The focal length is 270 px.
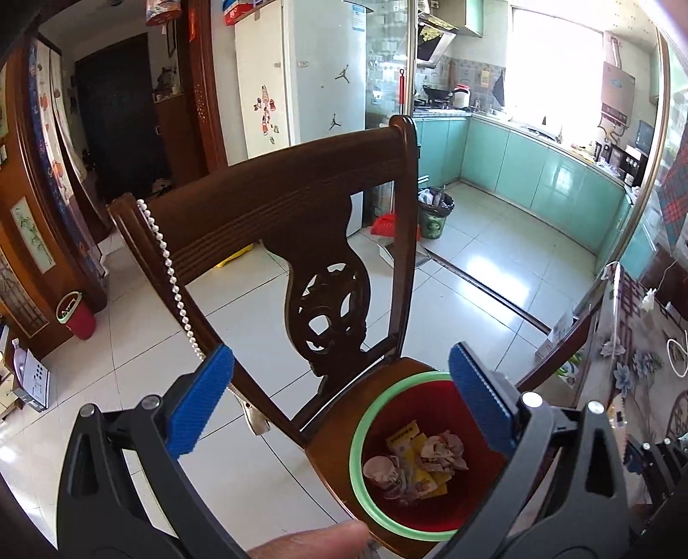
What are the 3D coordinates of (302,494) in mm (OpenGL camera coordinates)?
(-140, -775, -662)

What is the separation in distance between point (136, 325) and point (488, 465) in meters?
1.692

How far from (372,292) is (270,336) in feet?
1.856

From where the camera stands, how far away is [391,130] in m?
0.355

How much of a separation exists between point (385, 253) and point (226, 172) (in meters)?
1.346

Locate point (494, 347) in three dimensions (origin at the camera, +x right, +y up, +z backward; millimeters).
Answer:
(731, -374, -1089)

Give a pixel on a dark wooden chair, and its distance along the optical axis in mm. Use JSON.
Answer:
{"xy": [275, 207], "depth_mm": 273}

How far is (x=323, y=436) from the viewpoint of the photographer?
467mm

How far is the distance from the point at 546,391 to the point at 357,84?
1772 millimetres

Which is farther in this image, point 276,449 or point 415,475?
point 276,449

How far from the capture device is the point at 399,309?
0.544 metres

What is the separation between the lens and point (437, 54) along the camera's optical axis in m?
1.825

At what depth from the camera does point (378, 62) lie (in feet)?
3.746

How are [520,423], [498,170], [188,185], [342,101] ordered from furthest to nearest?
1. [498,170]
2. [342,101]
3. [188,185]
4. [520,423]

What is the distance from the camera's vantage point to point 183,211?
0.652 feet

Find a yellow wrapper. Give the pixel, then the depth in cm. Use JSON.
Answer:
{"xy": [415, 465], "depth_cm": 36.6}

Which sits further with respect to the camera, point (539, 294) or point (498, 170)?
point (498, 170)

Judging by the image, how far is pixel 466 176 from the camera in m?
2.465

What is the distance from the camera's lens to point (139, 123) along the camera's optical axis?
6.646ft

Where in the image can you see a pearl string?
(172, 275)
